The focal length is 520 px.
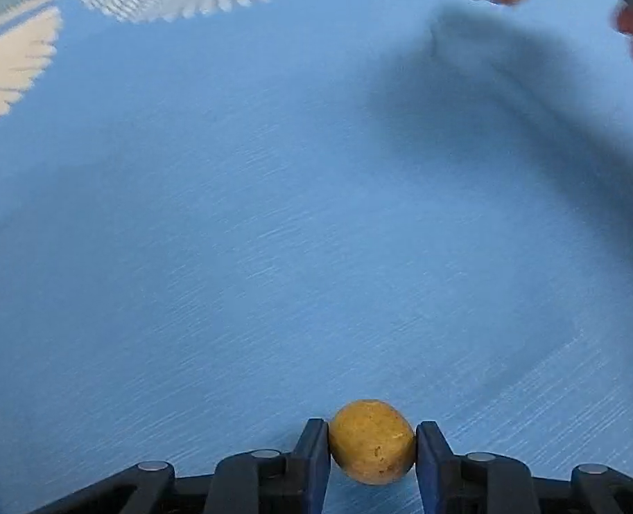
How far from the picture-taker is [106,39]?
0.36 meters

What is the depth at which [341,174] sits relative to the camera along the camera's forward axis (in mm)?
248

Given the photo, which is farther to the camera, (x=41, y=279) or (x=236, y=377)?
(x=41, y=279)

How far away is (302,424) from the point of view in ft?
0.59

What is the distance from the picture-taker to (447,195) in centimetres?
23.3

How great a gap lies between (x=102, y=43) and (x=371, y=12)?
0.21 meters

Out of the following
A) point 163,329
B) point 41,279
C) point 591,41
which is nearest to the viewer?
point 163,329

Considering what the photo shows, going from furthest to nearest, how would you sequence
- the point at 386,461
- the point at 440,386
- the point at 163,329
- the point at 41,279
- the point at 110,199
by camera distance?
the point at 110,199 > the point at 41,279 > the point at 163,329 > the point at 440,386 > the point at 386,461

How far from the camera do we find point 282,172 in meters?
0.25

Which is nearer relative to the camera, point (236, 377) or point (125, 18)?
point (236, 377)

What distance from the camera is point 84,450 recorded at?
0.18 metres

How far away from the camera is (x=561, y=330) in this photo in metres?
0.19

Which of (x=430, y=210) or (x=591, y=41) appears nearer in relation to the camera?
(x=430, y=210)

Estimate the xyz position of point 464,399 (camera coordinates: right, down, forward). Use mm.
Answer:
(53, 51, 177)

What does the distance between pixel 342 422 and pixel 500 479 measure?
0.06 metres

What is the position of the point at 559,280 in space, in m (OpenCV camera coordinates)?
(0.102, 0.008, 0.200)

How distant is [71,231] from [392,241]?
16.5cm

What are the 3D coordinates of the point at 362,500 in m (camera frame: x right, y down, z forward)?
(0.014, 0.082, 0.160)

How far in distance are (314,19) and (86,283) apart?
23.3 centimetres

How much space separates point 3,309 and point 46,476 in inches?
3.74

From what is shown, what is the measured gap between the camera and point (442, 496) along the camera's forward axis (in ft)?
0.31

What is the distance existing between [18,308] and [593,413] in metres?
0.26

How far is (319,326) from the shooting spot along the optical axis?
0.20 meters
